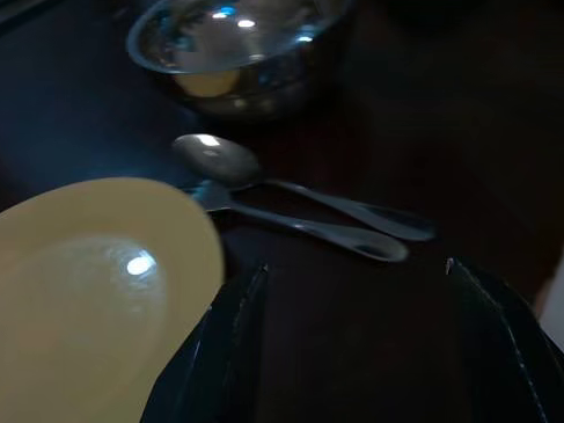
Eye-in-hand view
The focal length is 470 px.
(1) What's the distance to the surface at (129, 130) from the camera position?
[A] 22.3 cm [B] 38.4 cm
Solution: [B] 38.4 cm
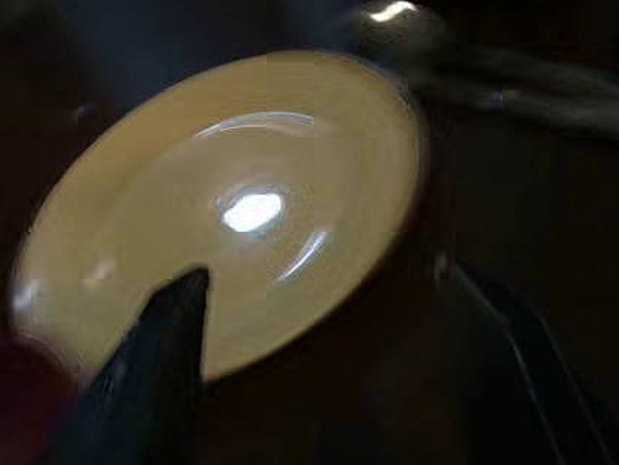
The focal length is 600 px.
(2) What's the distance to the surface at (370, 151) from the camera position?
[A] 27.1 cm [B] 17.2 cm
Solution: [A] 27.1 cm
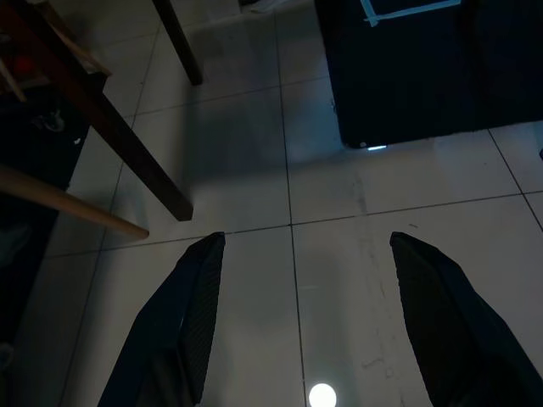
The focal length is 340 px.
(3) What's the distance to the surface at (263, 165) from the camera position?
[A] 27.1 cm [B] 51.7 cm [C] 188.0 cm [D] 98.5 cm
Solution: [D] 98.5 cm
